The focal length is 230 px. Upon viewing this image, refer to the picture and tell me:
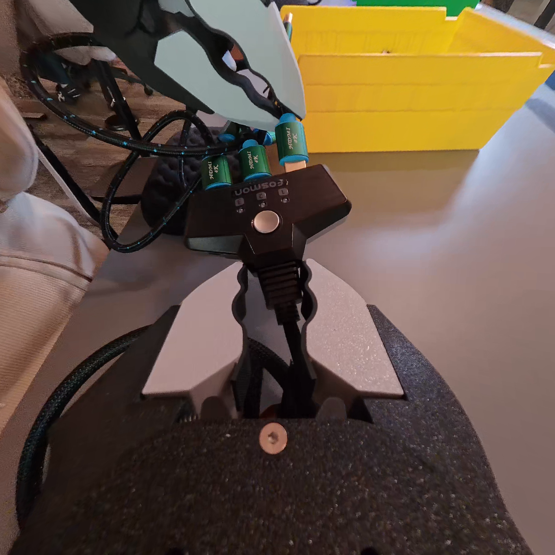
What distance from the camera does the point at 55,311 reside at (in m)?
0.184

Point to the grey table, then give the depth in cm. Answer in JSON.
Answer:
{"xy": [435, 270], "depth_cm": 21.2}

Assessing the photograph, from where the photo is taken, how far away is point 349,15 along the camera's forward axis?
0.341m

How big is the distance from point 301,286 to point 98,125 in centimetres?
247.3

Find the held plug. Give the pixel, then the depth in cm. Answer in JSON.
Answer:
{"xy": [291, 144], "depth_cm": 15.0}

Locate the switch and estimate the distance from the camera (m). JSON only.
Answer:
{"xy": [267, 210], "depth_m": 0.133}

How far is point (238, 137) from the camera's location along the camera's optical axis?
170mm

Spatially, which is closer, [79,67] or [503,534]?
[503,534]

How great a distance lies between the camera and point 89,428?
0.055 metres

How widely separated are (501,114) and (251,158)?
338 mm

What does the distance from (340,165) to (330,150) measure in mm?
30

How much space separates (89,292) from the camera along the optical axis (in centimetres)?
19.2

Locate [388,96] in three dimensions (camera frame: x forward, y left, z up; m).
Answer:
(0.256, -0.123, 0.199)

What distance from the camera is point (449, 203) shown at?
263 millimetres

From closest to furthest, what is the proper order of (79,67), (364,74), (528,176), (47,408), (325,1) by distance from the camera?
(47,408)
(364,74)
(528,176)
(325,1)
(79,67)

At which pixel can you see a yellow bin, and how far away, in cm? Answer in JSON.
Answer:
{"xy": [414, 99], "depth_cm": 26.1}

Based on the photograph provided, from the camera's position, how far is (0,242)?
172 mm

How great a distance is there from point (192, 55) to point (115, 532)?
0.648 feet

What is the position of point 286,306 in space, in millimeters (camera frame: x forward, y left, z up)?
(123, -5, -16)

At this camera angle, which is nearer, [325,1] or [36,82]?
[36,82]

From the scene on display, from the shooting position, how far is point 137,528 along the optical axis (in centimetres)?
3.9
